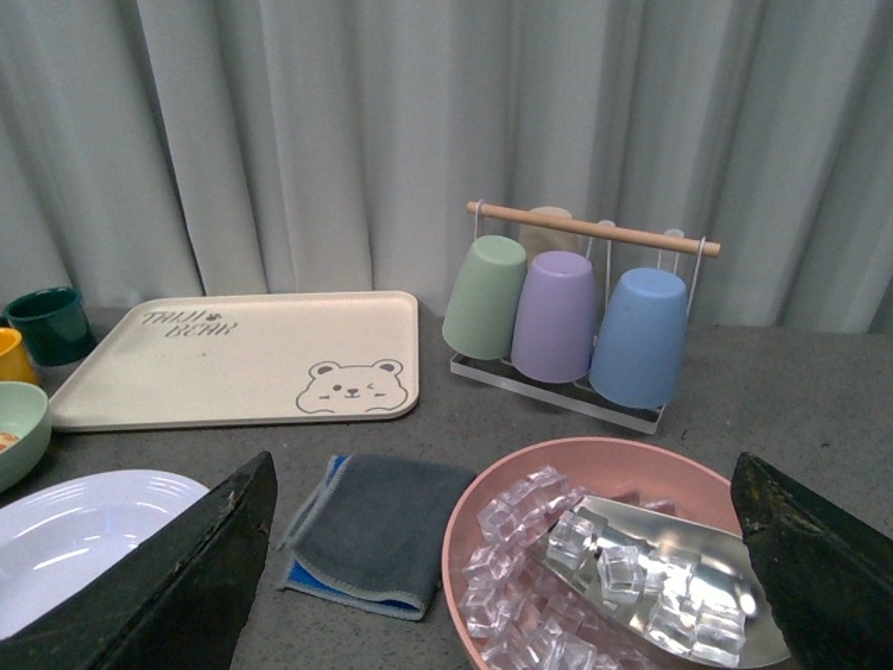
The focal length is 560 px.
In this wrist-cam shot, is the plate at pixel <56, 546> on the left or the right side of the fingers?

Left

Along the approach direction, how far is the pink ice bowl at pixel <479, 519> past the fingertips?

18.1 cm

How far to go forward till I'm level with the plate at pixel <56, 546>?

20.1 cm

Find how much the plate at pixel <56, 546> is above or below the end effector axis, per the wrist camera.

Down: 26.7 cm

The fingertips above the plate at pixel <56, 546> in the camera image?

Yes

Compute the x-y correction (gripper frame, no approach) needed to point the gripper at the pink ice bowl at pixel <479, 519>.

Right: 1.3 cm, down: 21.4 cm

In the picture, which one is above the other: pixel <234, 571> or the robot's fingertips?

The robot's fingertips

